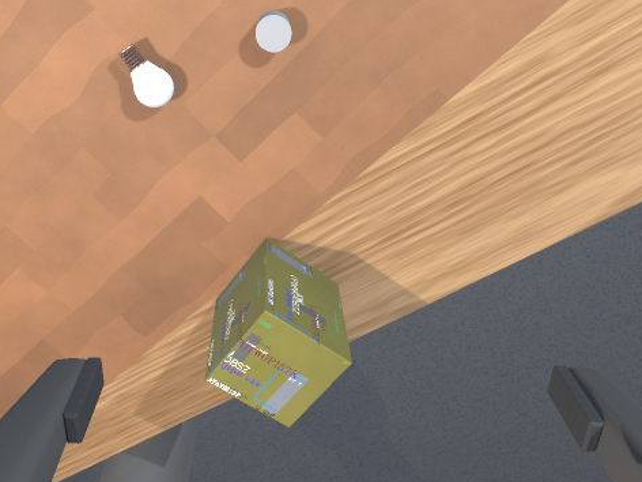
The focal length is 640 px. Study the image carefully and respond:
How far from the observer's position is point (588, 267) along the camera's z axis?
4.974ft

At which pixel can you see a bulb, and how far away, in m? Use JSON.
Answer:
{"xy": [147, 79], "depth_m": 0.351}

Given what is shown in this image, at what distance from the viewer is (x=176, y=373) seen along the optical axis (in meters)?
0.473

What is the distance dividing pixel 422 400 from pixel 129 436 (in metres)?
1.268

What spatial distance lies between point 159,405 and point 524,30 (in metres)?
0.364

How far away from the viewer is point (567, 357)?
1634 mm

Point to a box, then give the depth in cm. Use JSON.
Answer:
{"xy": [278, 335], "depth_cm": 35.3}

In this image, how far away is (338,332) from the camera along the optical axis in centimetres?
38.4

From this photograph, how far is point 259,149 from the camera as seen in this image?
0.396 meters

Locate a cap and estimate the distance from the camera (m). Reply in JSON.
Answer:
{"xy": [274, 31], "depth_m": 0.349}

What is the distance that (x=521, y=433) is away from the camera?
1744 millimetres

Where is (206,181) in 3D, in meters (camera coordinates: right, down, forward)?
(-0.074, -0.038, 0.404)

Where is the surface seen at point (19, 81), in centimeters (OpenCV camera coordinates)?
(-17.8, -9.5, 36.6)

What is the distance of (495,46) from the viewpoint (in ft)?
1.242

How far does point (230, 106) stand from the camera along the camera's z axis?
1.256ft
